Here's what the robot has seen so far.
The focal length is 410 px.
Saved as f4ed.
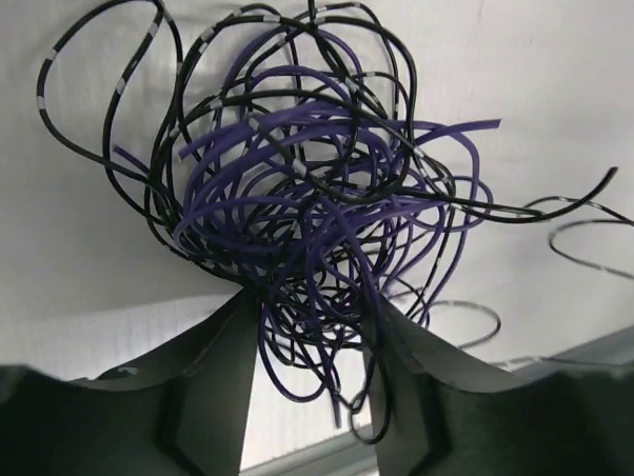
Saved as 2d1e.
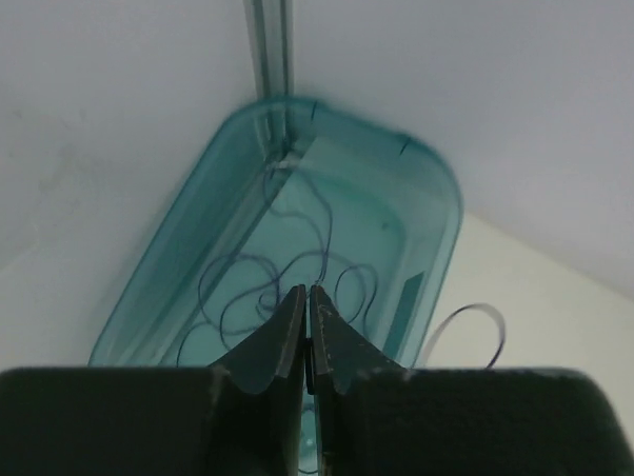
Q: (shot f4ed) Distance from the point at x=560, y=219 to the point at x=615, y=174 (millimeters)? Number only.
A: 50
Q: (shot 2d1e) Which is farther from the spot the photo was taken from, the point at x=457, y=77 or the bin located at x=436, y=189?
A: bin located at x=436, y=189
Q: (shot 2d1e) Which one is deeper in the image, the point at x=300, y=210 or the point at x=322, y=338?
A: point at x=300, y=210
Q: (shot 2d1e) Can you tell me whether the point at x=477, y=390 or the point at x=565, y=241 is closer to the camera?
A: point at x=477, y=390
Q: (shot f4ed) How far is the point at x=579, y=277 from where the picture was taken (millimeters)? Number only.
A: 276
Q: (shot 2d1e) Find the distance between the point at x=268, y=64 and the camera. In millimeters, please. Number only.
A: 439
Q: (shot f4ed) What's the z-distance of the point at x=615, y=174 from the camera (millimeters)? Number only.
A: 252
